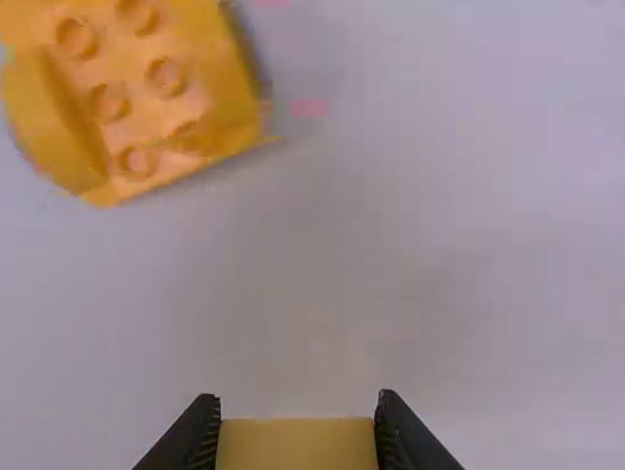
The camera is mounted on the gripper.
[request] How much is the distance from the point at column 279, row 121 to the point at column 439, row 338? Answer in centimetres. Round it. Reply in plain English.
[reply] Somewhere around 9 cm.
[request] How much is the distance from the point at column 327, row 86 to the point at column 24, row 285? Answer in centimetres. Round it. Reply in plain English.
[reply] Somewhere around 11 cm.
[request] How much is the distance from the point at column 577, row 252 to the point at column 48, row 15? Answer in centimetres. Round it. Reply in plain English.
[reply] Somewhere around 17 cm.
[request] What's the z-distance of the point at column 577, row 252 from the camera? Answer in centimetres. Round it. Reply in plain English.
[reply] 16 cm.
